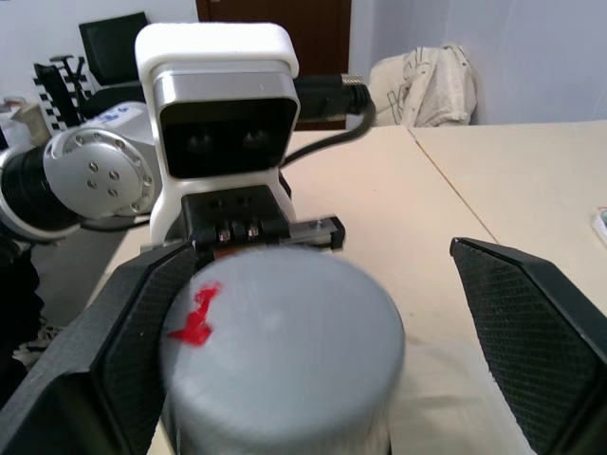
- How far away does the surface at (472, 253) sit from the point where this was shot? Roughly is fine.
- 9 centimeters
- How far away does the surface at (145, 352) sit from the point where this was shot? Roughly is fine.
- 7 centimeters
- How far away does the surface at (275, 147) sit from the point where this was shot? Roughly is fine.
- 14 centimeters
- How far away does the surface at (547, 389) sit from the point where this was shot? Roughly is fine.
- 6 centimeters
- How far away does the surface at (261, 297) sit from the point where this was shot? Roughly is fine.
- 8 centimeters
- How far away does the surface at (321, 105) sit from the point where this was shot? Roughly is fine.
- 14 centimeters
